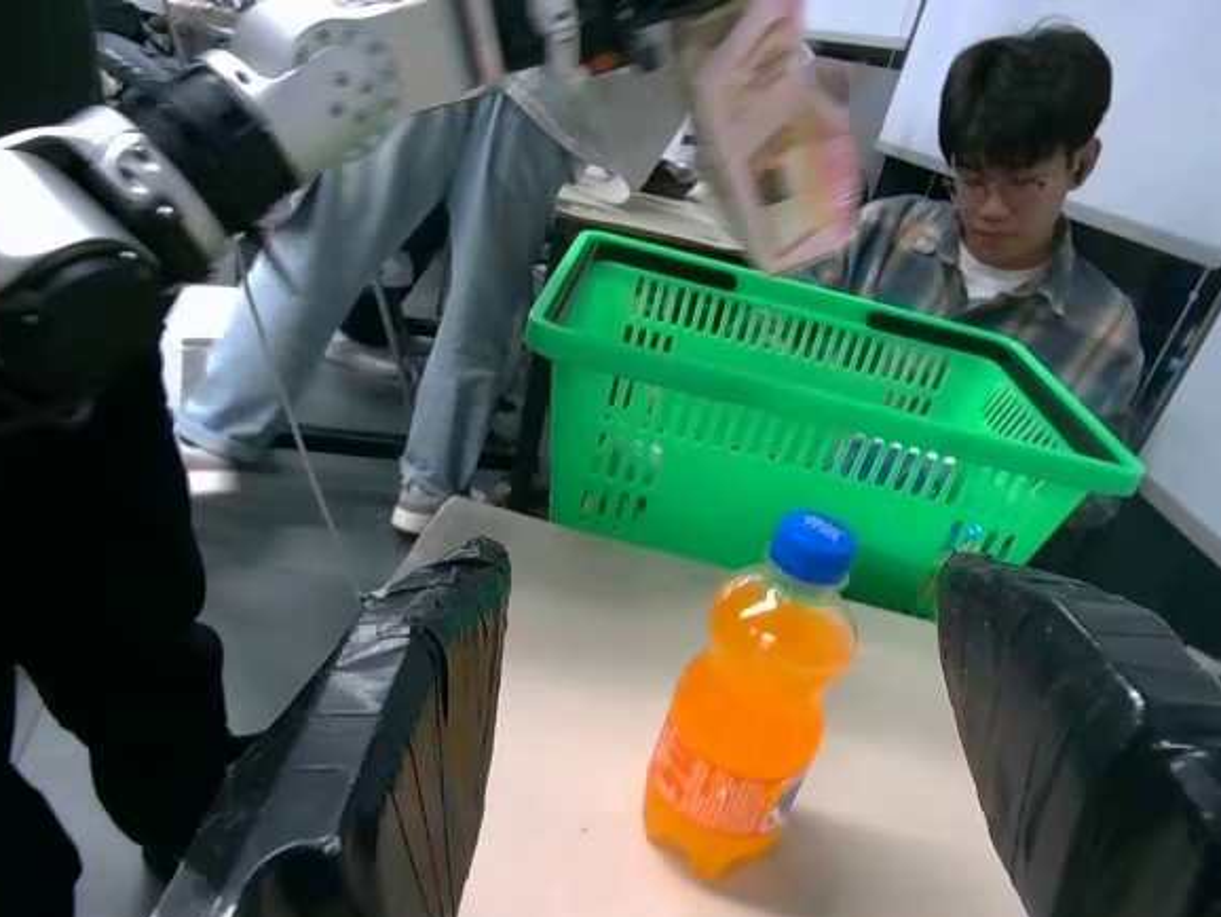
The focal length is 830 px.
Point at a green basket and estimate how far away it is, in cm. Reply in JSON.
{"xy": [727, 400], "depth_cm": 51.8}
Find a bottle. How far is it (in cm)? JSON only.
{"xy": [742, 734], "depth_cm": 30.0}
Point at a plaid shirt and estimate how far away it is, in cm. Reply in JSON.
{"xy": [1076, 322], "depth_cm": 107.4}
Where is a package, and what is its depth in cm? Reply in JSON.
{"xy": [400, 749], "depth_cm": 6.3}
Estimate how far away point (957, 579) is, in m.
0.100
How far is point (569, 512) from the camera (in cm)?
59.0
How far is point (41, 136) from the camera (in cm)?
27.1
